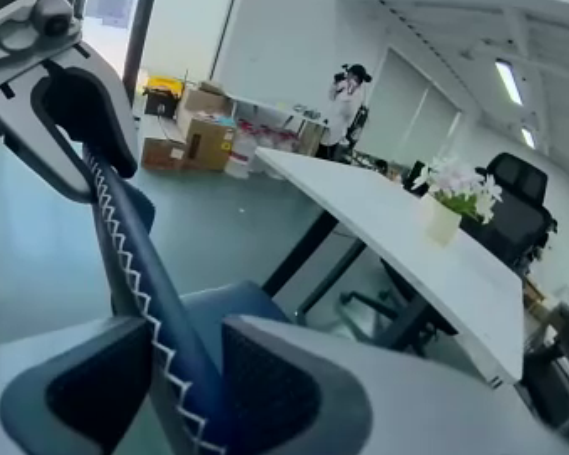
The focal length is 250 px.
Prompt: Which is closer to where the photo was taken from, the spot at pixel (311, 12) or the spot at pixel (373, 195)?
Response: the spot at pixel (373, 195)

Prompt: Length of the straight line joining the spot at pixel (319, 26) and the spot at pixel (353, 126)?
Response: 1.36 m

Prompt: Now determine: the spot at pixel (302, 106) or the spot at pixel (324, 183), which is farther from the camera?
Response: the spot at pixel (302, 106)

Prompt: Tell me the distance from the viewpoint to the spot at pixel (353, 126).
Response: 2.98 m

Prompt: Compared with the spot at pixel (319, 26), is the spot at pixel (365, 235) closer to the camera?
Response: yes

